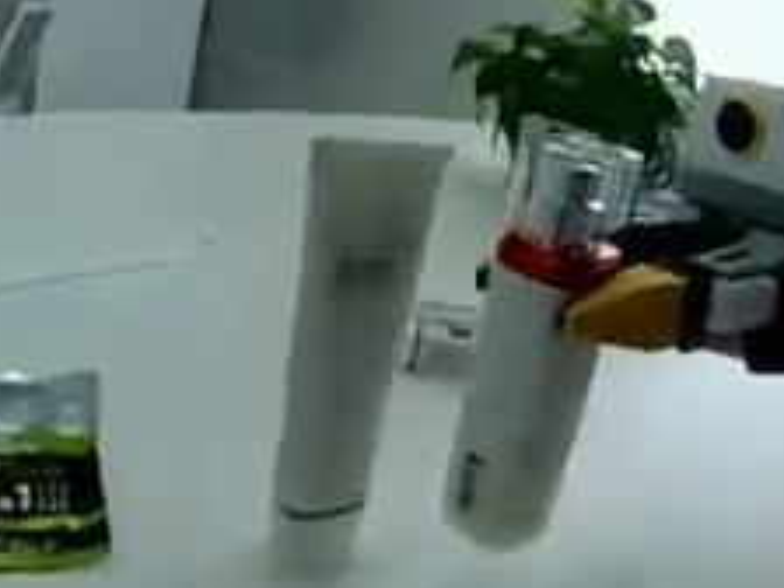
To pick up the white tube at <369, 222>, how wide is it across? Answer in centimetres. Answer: 4.0 centimeters
